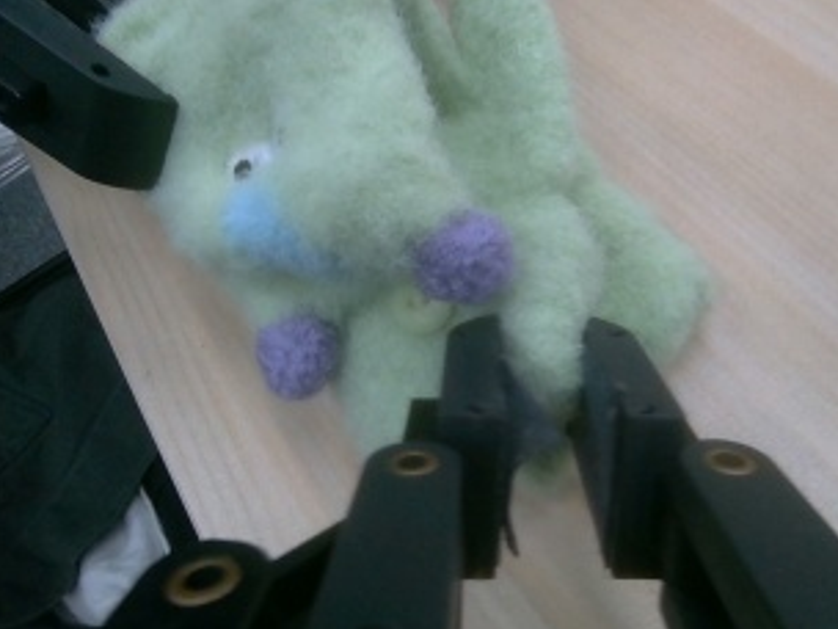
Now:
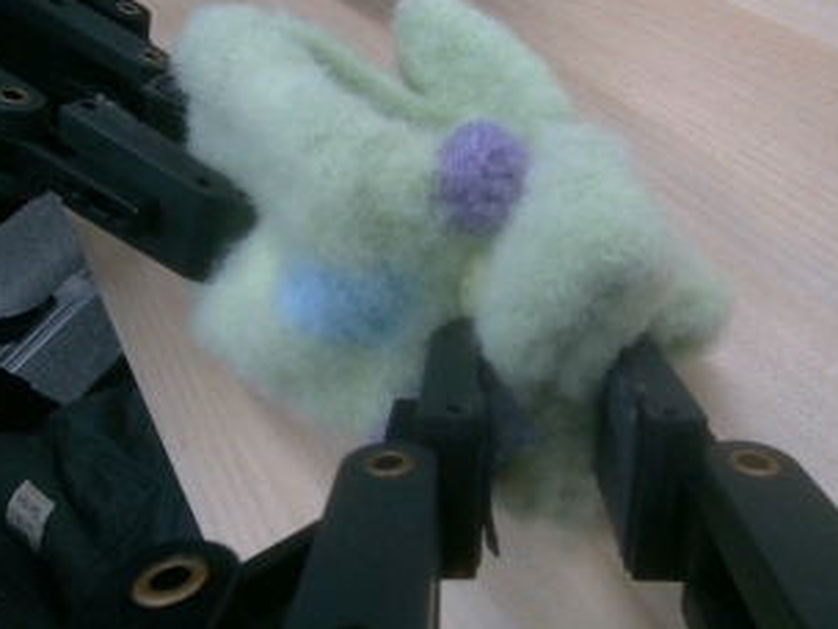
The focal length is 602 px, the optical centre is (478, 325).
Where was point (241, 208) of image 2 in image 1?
moved
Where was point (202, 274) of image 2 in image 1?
moved
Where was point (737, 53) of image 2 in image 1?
[744, 68]
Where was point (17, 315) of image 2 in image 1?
out of view
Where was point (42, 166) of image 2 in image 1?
moved
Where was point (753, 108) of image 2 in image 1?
[755, 120]
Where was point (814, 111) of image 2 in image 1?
[808, 132]
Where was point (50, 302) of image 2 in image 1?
out of view
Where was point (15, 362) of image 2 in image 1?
out of view
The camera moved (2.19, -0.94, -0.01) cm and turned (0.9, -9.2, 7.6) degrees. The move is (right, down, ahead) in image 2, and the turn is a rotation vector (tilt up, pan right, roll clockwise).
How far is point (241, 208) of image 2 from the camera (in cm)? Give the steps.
Match in image 1: it moved, so can't triangulate
Depth ≈ 11.4 cm
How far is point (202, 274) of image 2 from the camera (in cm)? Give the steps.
Match in image 1: it moved, so can't triangulate
Depth ≈ 12.3 cm
